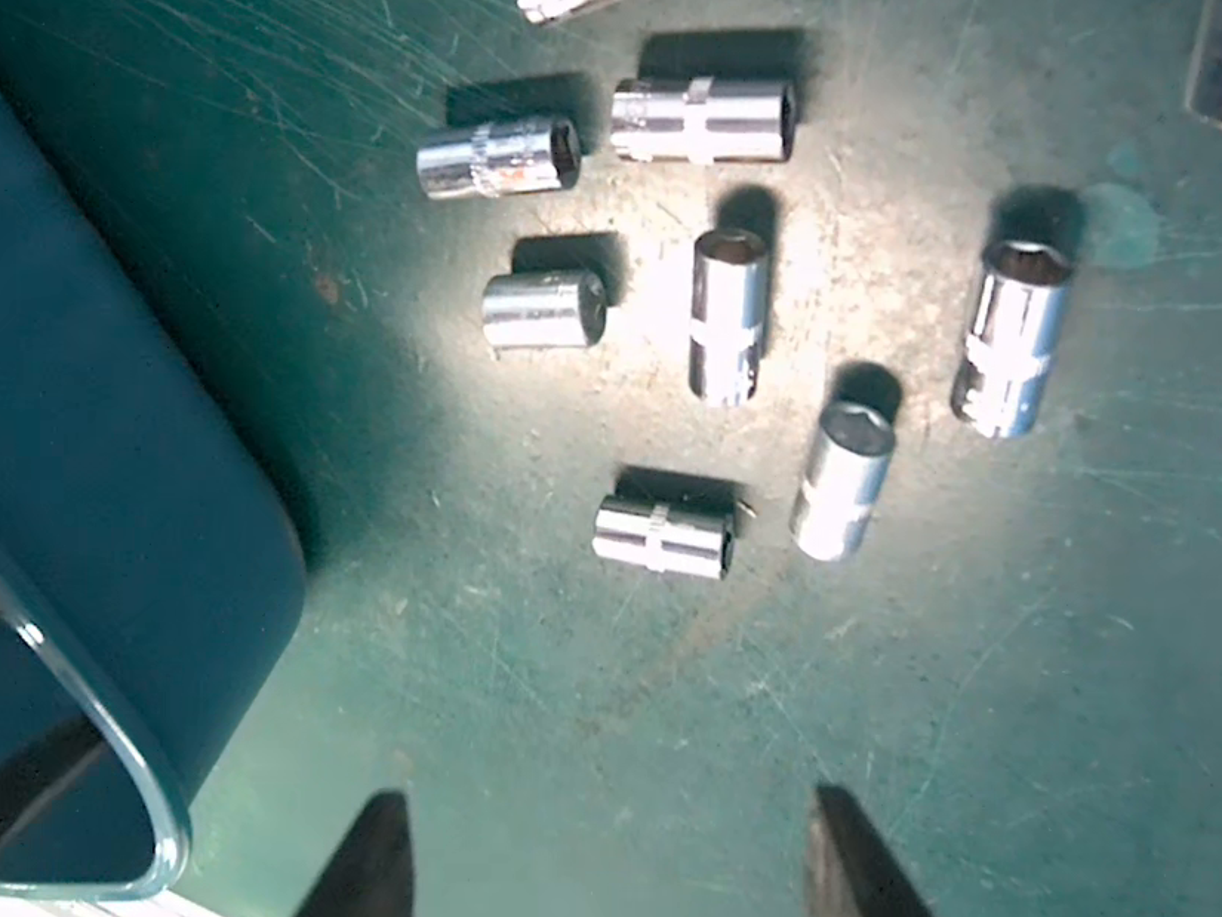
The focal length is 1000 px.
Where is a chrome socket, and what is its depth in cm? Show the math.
Position in the image: (1024, 271)
Opposite edges: (988, 435), (1032, 242)
Size in pixels = √((1032 − 988)² + (435 − 242)²) = 198 px
Real size ≈ 2.7 cm
Distance = focal length × real size / size in pixels = 1000 × 2.7 / 198 = 13.6 cm
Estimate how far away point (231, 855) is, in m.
0.339
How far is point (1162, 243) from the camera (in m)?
0.137
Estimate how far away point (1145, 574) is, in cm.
16.2
